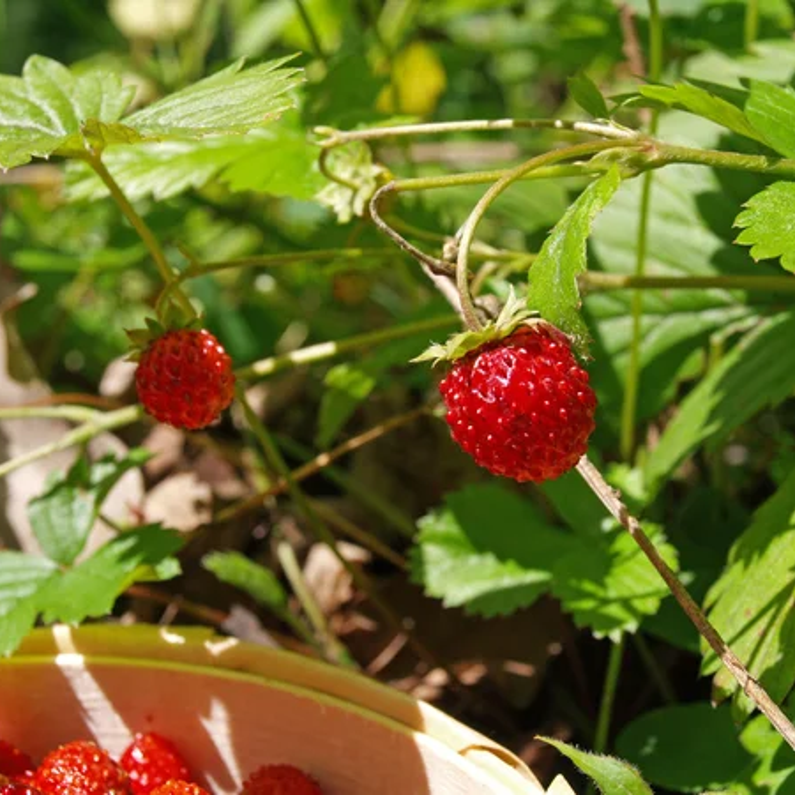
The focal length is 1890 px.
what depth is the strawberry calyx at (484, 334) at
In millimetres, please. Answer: Roughly 165 mm.
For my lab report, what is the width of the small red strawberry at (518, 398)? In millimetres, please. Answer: Around 14 mm, I'd say.
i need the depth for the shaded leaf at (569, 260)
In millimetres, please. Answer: 167 mm from the camera.
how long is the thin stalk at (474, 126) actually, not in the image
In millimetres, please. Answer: Best guess, 29 mm.
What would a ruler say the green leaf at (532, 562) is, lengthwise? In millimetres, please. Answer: Probably 29 mm.
